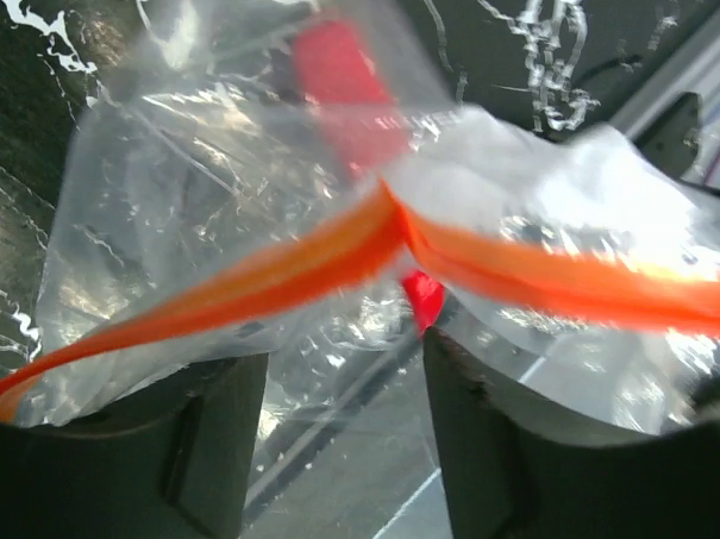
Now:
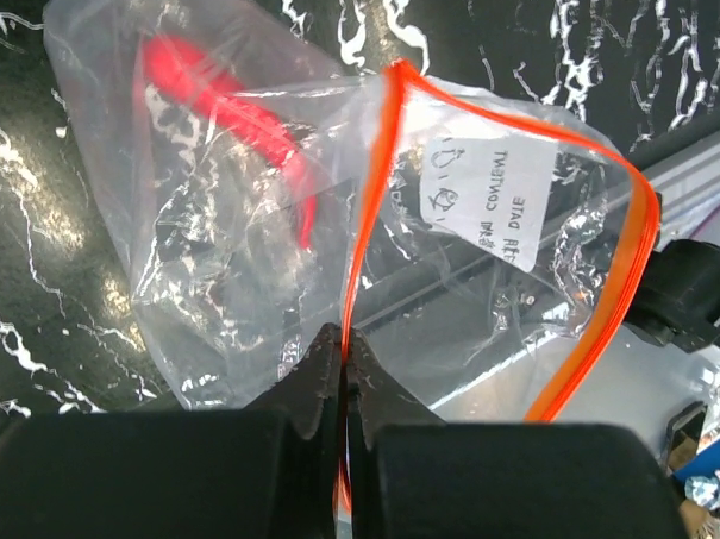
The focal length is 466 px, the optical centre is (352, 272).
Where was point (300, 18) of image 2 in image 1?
[57, 25]
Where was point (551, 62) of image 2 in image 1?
out of view
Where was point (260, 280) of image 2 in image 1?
hidden
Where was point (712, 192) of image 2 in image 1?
out of view
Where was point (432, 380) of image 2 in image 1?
hidden
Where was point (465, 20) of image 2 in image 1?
out of view
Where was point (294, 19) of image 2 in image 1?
[46, 31]
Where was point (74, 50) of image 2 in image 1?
out of view
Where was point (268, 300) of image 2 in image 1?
hidden
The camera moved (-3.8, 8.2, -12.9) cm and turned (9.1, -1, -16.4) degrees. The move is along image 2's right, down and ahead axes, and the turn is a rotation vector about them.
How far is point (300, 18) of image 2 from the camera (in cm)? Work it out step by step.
Same point in image 1: (57, 25)
Lens distortion: small
Corrected for the turn = (57, 25) rotated by (-9.1, 1, 16.4) degrees = (155, 50)
Shift in x = 155 - 300 = -145 px
Pixels from centre = 155 - 352 = -197 px
Depth = (focal length · move right - pixels from centre · move ahead) / shift = (466 · (-3.8) - (-197) · (-12.9)) / (-145) = (-1770.8 - 2541.3) / (-145) = -4312.1 / (-145) = 29.7 cm
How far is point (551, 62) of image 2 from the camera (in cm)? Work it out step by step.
Same point in image 1: out of view, so can't triangulate
Estimated depth ≈ 37.8 cm
